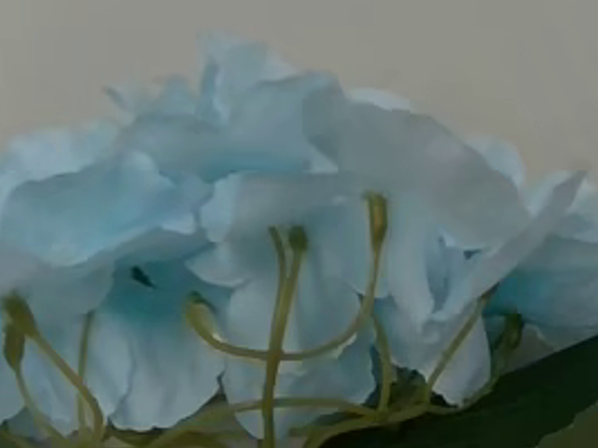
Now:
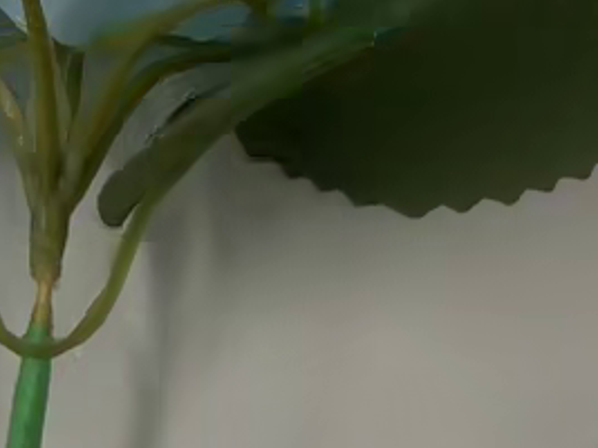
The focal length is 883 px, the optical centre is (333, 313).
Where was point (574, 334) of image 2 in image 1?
out of view
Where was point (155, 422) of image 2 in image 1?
out of view
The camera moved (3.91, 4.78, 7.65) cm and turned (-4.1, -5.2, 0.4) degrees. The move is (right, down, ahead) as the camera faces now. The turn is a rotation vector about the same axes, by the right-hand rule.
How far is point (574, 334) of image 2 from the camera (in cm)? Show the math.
Same point in image 1: out of view, so can't triangulate
Depth ≈ 13.3 cm
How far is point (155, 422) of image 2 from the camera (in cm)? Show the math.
Same point in image 1: out of view, so can't triangulate
Depth ≈ 13.1 cm
